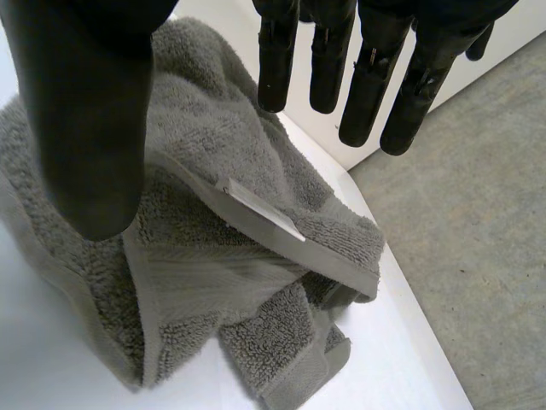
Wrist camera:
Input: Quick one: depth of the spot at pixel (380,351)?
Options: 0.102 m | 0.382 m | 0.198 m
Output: 0.382 m
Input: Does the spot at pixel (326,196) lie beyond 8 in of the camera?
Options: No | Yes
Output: Yes
